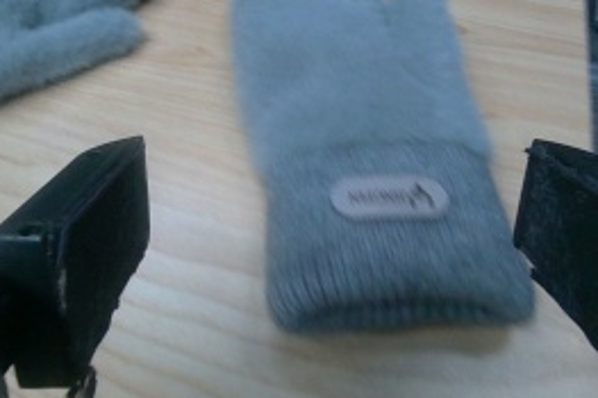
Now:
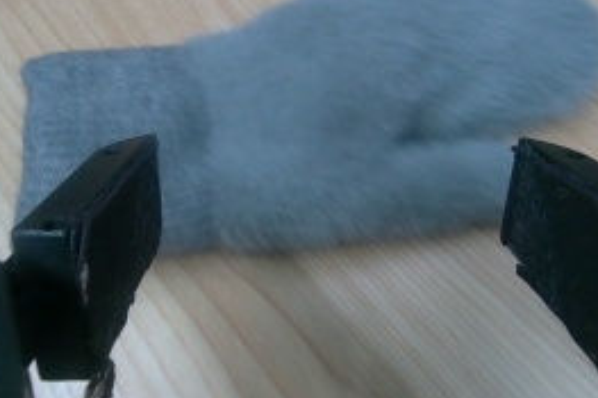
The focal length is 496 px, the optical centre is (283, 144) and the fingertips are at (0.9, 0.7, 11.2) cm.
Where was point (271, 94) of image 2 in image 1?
out of view
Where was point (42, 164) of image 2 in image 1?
out of view
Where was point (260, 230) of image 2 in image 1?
out of view
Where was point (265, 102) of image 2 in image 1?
out of view
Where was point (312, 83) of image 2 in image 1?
out of view
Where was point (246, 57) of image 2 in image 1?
out of view
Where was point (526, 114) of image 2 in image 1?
out of view
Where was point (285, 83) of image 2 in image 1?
out of view
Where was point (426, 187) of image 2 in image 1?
[49, 40]
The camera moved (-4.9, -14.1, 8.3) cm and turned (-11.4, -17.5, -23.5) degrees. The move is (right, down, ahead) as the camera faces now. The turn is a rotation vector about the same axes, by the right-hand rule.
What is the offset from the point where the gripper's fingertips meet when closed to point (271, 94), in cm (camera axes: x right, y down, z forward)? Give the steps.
Match in image 1: out of view, so can't triangulate
Depth ≈ 17.4 cm
Right of the camera = (x − centre x) × depth ÷ focal length = (271 − 283) × 17.4 ÷ 496 = -0.4 cm
Down from the camera = (y − centre y) × depth ÷ focal length = (94 − 144) × 17.4 ÷ 496 = -1.8 cm
From the fingertips = (right, down, depth) − fingertips = (-0.4, -1.8, 17.4) − (0.9, 0.7, 11.2) = (-1.3, -2.5, 6.2) cm
If I closed now, would that point be between the fingertips? no
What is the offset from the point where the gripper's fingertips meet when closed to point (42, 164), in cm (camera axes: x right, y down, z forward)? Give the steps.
Match in image 1: out of view, so can't triangulate
Depth ≈ 15.0 cm
Right of the camera = (x − centre x) × depth ÷ focal length = (42 − 283) × 15.0 ÷ 496 = -7.3 cm
Down from the camera = (y − centre y) × depth ÷ focal length = (164 − 144) × 15.0 ÷ 496 = 0.6 cm
From the fingertips = (right, down, depth) − fingertips = (-7.3, 0.6, 15.0) − (0.9, 0.7, 11.2) = (-8.2, -0.1, 3.8) cm
If I closed now, would that point be between the fingertips? no
